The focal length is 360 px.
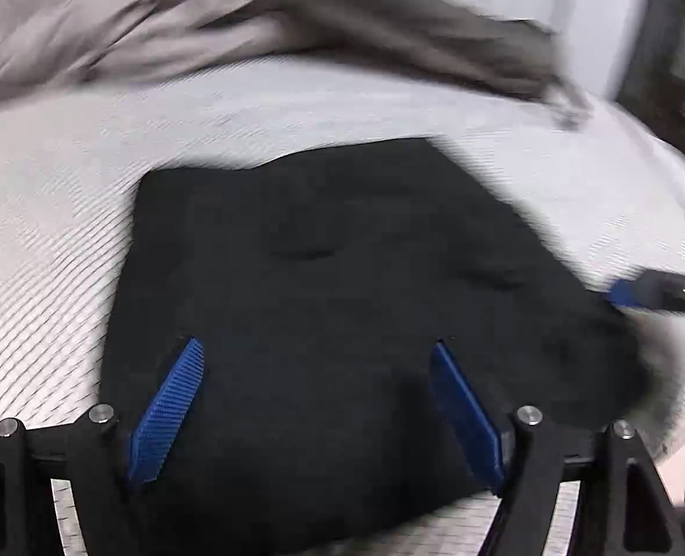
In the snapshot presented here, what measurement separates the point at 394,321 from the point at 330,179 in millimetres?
146

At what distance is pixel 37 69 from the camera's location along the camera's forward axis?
40.6 cm

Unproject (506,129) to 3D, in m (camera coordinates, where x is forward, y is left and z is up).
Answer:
(0.534, -0.284, 0.246)

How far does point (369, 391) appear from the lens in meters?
0.181

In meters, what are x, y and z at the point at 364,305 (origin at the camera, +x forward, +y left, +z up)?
(0.217, -0.013, -0.017)

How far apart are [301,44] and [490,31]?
1.180 feet

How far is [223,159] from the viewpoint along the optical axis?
0.356 meters

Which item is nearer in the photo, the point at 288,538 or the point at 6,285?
the point at 288,538

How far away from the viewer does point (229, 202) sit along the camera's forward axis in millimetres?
268

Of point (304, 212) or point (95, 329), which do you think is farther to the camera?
point (304, 212)

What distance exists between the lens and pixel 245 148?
0.378 m

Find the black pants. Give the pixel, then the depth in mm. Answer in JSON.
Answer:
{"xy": [325, 286], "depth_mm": 222}

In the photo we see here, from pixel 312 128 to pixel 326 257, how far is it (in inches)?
10.28

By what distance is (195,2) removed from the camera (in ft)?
1.516

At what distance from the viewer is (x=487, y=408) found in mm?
80

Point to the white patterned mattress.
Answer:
[3,286]

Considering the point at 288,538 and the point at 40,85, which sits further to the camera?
the point at 40,85

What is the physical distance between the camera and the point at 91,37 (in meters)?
0.421

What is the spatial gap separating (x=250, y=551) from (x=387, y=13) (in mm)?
662
